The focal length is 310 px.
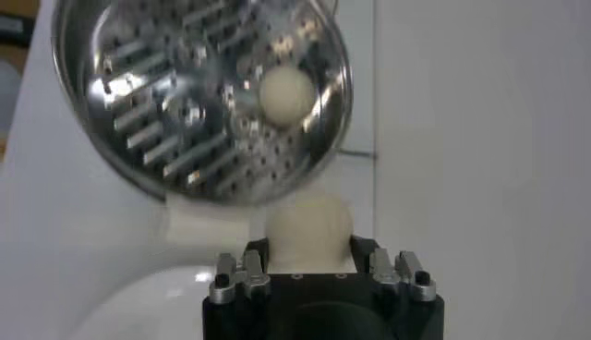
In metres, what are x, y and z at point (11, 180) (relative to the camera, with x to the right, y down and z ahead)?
(-0.374, 0.007, 0.394)

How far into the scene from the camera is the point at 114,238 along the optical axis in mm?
427

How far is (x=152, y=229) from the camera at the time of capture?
44.9cm

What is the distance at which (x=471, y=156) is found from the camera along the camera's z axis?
0.559 meters

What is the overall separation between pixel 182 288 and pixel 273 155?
23.9 cm

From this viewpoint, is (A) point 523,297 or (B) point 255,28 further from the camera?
(A) point 523,297

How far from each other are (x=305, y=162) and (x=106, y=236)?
29.9 centimetres

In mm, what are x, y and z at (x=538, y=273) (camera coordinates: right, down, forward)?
(426, 172, 532)

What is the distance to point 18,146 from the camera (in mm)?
403

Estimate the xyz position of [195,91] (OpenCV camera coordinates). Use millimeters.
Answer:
(-121, -100, 359)

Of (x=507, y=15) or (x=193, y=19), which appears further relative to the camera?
(x=507, y=15)

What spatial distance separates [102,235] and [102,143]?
8.73 inches

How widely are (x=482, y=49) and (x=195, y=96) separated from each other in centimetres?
58.1

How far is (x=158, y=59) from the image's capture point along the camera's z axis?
1.142 feet

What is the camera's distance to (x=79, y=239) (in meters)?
0.411

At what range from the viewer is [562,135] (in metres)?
0.626

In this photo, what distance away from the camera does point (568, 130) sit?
0.642m

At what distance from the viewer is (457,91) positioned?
0.585 m

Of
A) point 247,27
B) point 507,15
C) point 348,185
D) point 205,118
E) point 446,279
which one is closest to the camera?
point 205,118

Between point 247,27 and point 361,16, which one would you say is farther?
point 361,16

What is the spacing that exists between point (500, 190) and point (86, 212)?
2.225 ft

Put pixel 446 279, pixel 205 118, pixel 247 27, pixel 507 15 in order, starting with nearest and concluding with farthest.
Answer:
pixel 205 118
pixel 247 27
pixel 446 279
pixel 507 15

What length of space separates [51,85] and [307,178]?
1.292 feet
